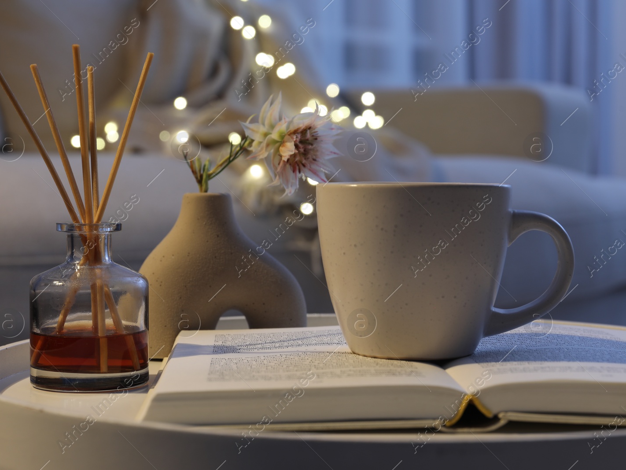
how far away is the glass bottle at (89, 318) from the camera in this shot 53.9 cm
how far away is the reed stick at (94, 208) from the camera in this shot 57.8 cm
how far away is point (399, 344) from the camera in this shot 53.5 cm
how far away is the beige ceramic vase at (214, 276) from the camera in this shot 62.4 cm
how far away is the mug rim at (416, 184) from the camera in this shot 51.7 cm
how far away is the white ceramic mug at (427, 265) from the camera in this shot 52.3 cm
